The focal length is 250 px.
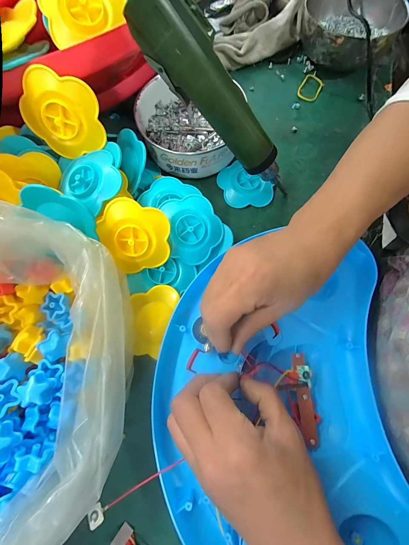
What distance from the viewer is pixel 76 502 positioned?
0.555ft

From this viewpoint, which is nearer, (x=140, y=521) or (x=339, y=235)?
(x=339, y=235)

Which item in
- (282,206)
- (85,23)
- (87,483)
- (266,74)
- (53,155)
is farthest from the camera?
(266,74)

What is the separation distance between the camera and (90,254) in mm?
213

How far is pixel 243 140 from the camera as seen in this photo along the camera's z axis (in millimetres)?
268

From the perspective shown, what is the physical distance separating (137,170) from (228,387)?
256 mm

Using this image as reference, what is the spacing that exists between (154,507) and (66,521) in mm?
120

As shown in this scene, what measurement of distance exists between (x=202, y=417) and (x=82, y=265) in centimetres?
15.5

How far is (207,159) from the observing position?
12.55 inches

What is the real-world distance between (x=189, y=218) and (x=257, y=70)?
32.3cm

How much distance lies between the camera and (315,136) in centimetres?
38.0

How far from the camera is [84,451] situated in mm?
179

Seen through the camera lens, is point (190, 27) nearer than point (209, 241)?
Yes

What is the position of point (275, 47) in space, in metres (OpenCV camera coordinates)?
(0.117, -0.371, 0.406)

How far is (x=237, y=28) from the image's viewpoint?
430 mm

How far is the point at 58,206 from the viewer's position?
22.9cm

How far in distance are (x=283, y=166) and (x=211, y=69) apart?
18.4cm

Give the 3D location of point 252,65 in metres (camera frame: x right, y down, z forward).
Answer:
(0.081, -0.347, 0.413)

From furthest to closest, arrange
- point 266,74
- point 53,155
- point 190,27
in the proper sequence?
point 266,74 > point 53,155 > point 190,27

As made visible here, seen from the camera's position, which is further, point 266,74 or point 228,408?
point 266,74

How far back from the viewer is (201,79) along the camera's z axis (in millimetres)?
225

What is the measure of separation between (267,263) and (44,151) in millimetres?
285

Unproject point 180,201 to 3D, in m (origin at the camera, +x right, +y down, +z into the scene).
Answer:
(-0.028, -0.083, 0.286)
